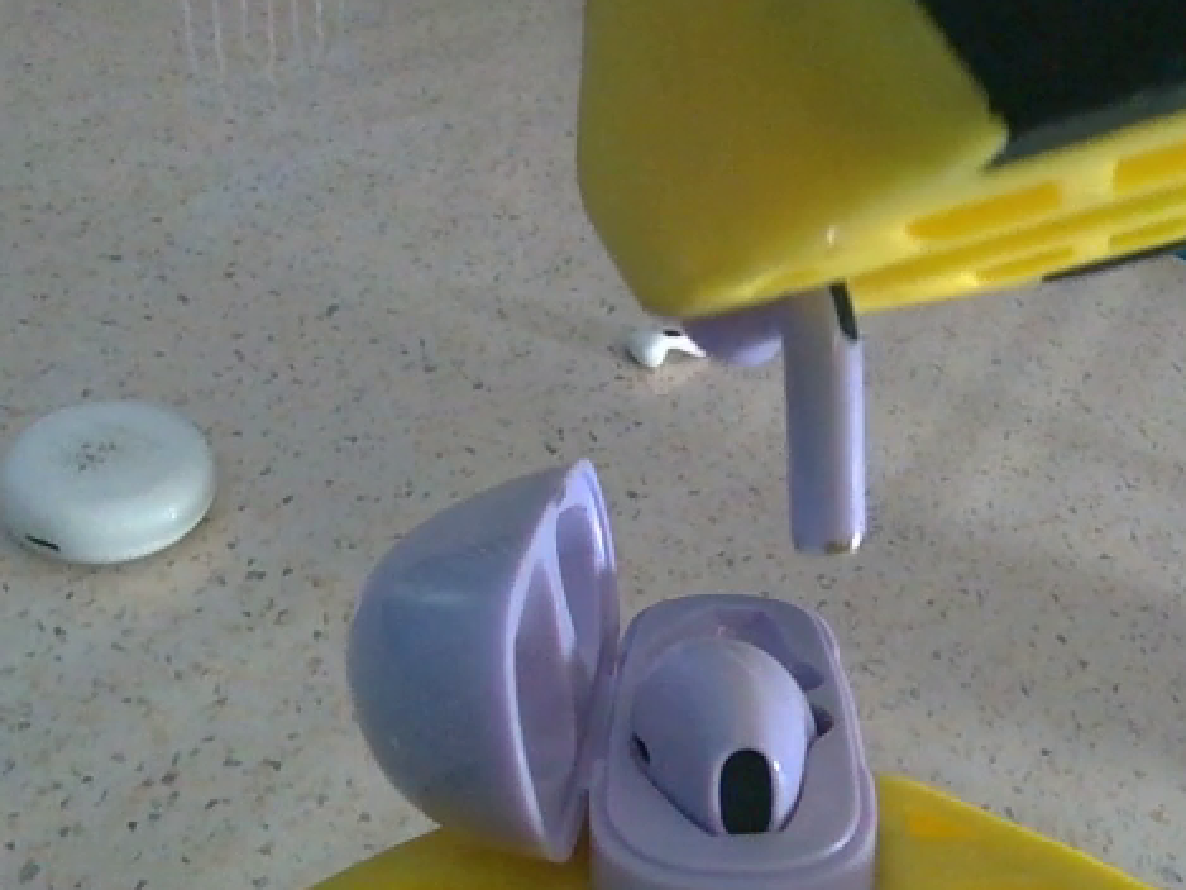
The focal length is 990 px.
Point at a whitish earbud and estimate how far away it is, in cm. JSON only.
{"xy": [721, 724], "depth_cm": 6.5}
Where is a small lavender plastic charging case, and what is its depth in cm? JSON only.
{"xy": [491, 673], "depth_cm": 6.1}
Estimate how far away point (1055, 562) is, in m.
0.340
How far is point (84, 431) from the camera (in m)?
0.251
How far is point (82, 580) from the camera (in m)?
0.244
